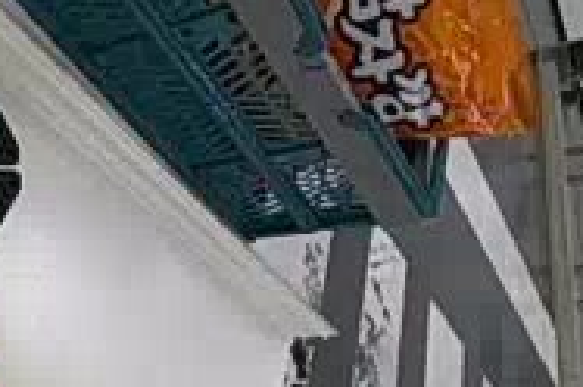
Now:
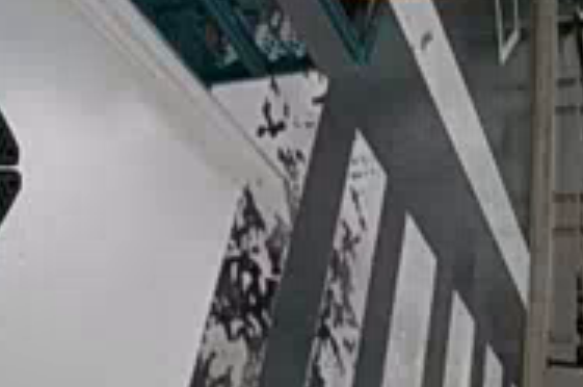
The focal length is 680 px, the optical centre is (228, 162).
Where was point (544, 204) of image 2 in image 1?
[565, 278]
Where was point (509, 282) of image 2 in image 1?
[538, 363]
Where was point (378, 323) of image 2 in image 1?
out of view
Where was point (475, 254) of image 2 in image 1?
[501, 336]
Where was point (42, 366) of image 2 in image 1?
out of view
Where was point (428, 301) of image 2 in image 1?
out of view
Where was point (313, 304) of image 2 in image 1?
out of view
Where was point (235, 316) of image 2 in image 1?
out of view
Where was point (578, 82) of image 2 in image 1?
out of view
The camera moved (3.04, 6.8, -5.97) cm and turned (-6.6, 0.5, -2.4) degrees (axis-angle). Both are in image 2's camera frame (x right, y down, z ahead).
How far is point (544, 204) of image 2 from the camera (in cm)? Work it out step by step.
Match in image 1: (565, 278)
Lens distortion: small
Without the rotation = (565, 278) rotated by (6.6, -0.5, 2.4) degrees = (550, 212)
Shift in y = 212 - 204 = 8 px, too small to triangulate
Depth by eye ≈ 650.8 cm
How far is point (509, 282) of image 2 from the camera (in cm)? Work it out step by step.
Match in image 1: (538, 363)
Lens distortion: small
Without the rotation = (538, 363) rotated by (6.6, -0.5, 2.4) degrees = (516, 292)
Shift in y = 292 - 282 = 10 px
Pixels from centre = 292 - 162 = 130 px
Depth = (focal length · move down - pixels from centre · move ahead) / shift = (680 · 6.8 - 130 · (-5.97)) / 10 = (4624 - (-776.1)) / 10 = 5400.1 / 10 = 540.0 cm
